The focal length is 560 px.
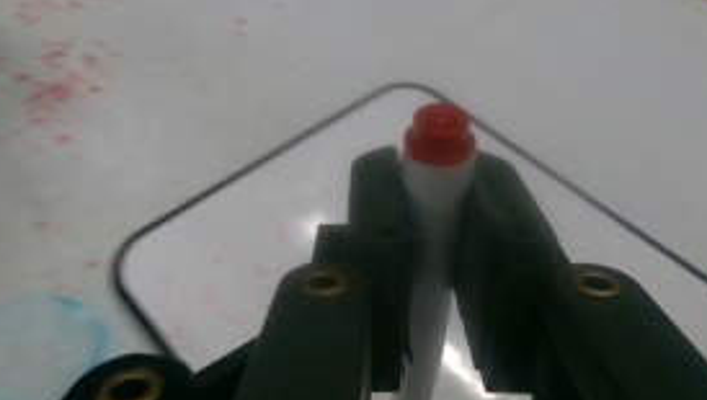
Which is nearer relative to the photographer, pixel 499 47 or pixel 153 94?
pixel 153 94

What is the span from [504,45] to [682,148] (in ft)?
0.337

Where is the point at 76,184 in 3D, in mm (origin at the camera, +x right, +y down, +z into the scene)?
(-110, -6, 229)

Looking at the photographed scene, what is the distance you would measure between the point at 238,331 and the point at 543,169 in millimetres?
140

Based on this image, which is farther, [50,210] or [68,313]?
[50,210]

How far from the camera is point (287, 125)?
252 millimetres

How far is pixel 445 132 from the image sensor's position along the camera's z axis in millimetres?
88

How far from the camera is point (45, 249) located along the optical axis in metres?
0.210

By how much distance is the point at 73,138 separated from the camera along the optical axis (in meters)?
0.245

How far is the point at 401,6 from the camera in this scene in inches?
12.42

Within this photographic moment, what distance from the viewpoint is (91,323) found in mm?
192

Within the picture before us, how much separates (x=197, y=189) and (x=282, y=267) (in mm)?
53

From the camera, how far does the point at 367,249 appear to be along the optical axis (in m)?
0.077

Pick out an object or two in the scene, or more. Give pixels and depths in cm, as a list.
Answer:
- red cap (439, 138): 8.8 cm
- board (248, 246): 20.8 cm

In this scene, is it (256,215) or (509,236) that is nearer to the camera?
(509,236)

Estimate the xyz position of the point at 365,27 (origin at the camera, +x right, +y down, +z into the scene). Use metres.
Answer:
(0.006, -0.094, 0.301)

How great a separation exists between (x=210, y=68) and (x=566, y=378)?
24.5cm

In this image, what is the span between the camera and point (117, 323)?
19.2 cm
